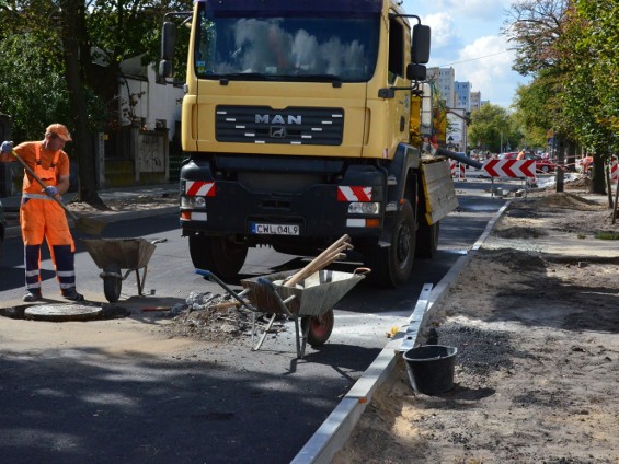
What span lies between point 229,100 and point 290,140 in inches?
33.0

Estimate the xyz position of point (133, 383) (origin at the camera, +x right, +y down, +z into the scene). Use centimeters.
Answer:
(-120, 103, 670)

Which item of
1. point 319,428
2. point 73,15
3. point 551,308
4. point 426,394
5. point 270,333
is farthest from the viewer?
point 73,15

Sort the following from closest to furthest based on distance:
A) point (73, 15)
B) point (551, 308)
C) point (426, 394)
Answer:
point (426, 394), point (551, 308), point (73, 15)

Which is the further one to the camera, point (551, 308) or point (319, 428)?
point (551, 308)

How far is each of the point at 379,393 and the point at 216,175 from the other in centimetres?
512

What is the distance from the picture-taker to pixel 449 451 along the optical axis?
539 centimetres

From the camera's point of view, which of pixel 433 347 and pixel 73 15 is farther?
pixel 73 15

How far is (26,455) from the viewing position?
16.7 feet

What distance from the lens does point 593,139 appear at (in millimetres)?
27656

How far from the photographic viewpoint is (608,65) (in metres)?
15.5

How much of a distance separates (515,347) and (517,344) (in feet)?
0.49

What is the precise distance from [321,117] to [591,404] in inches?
206

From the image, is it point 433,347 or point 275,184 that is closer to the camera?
point 433,347

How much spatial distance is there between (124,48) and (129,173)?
8148 mm

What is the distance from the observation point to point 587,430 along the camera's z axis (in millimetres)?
5713

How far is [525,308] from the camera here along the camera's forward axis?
10.3 meters

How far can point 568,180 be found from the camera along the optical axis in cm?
5637

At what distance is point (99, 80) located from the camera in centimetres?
3688

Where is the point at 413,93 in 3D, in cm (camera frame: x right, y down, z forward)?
(135, -180, 1285)

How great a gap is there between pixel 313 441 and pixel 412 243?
7255mm

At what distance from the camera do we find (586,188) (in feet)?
149

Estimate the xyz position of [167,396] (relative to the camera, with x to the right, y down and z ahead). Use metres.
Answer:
(-0.92, 1.06, 6.37)
